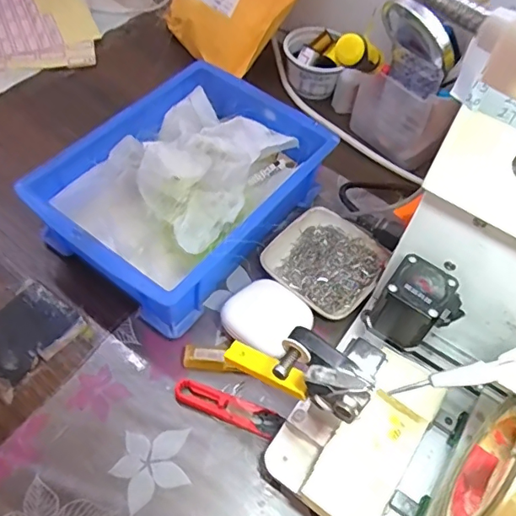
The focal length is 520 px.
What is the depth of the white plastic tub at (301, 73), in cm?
62.3
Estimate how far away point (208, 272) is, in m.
0.448
